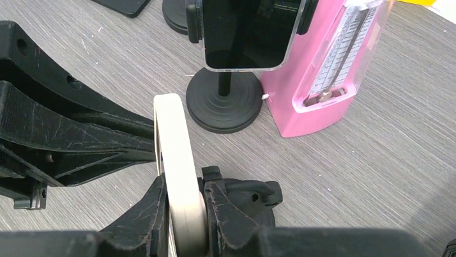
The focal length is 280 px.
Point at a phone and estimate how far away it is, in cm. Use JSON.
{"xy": [249, 27], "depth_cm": 21.2}
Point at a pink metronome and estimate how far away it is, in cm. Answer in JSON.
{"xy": [311, 86], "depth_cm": 30.5}
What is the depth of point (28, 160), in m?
0.142
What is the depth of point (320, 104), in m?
0.331
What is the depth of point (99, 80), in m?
0.441
